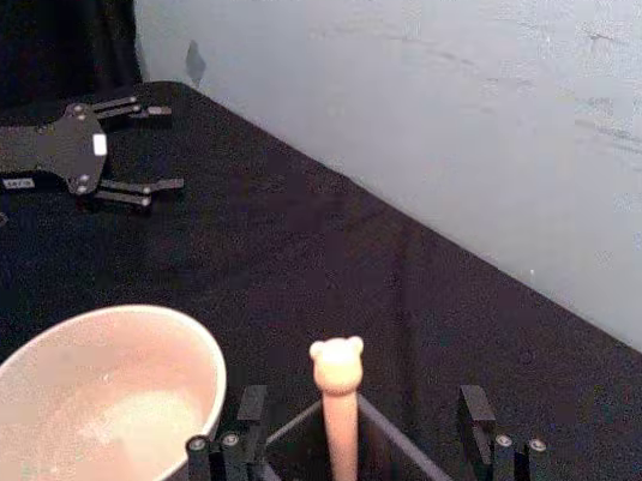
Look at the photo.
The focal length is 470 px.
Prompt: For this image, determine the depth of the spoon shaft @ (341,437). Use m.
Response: 0.194 metres

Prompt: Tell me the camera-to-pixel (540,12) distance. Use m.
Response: 0.349 metres

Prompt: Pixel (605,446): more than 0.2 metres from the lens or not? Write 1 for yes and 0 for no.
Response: 1

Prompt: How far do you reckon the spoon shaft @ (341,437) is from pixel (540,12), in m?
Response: 0.336 metres

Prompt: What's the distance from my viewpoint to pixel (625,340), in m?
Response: 0.394 metres

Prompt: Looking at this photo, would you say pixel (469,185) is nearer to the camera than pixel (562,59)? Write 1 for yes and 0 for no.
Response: 0

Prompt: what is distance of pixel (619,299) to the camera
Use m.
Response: 0.385 metres

